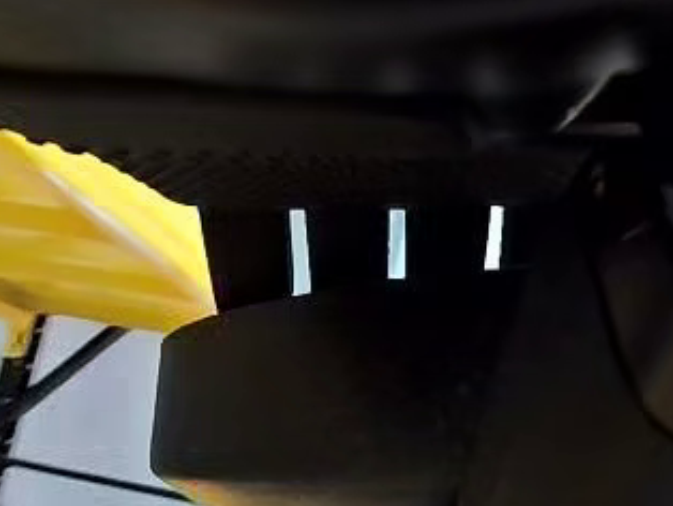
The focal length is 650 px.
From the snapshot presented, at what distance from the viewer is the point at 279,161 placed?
0.08 meters

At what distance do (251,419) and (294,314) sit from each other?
1.9 centimetres

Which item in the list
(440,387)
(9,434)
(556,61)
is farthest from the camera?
(9,434)

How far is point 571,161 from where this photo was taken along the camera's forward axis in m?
0.07

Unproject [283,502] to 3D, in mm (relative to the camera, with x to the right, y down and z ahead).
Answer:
(-9, 41, 103)

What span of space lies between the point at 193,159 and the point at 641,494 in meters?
0.06

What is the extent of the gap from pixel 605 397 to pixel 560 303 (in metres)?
0.01

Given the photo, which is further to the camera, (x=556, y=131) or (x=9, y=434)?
(x=9, y=434)

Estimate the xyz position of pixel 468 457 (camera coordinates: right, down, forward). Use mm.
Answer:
(18, 27, 83)

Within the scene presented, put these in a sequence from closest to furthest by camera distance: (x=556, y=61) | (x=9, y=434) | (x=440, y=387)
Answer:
(x=556, y=61)
(x=440, y=387)
(x=9, y=434)

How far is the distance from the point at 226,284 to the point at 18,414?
3.093 feet

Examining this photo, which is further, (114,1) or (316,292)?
(316,292)

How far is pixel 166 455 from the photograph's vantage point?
0.369ft

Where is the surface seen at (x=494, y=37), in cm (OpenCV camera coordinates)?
(1.3, -1.8, 5.6)

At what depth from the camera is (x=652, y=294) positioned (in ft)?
0.19

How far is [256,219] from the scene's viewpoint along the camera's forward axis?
0.12 metres

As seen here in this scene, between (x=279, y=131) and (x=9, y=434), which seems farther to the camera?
(x=9, y=434)

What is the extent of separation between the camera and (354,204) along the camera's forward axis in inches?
3.77

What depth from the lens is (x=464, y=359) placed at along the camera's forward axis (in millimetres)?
90

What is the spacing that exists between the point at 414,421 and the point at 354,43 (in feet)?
0.18

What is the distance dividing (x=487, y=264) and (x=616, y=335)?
0.04 m

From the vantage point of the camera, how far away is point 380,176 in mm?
83

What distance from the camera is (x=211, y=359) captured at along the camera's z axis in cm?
11.3
